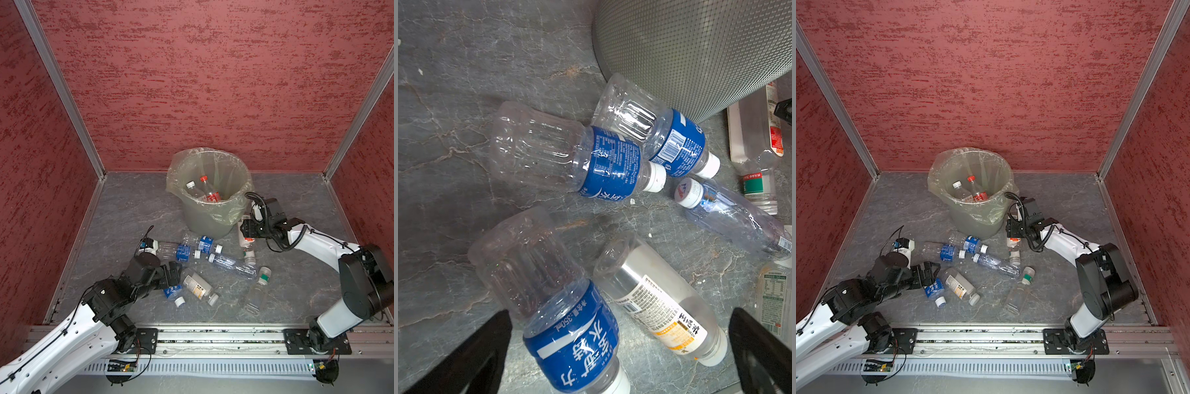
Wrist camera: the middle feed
How far does the white-and-orange-labelled bottle at <661, 314> sit from the gripper fingertips? A rough figure will do. Answer: 0.12 m
my fingertips and the blue-labelled bottle at <570, 334>, less than 0.03 m apart? Answer: no
